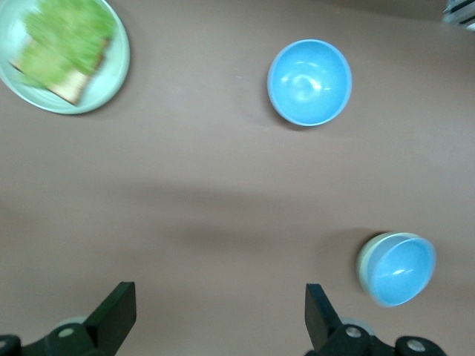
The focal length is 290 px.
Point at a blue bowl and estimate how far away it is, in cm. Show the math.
Pixel: (309, 79)
Opposite edges: (309, 39), (309, 125)
Size in pixels = 125 − 39 = 86 px
True size ≈ 13.7 cm
Distance = focal length × true size / size in pixels = 290 × 13.7 / 86 = 46.2 cm
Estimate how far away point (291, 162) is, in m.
0.530
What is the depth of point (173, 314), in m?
0.549
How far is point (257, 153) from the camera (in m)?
0.522
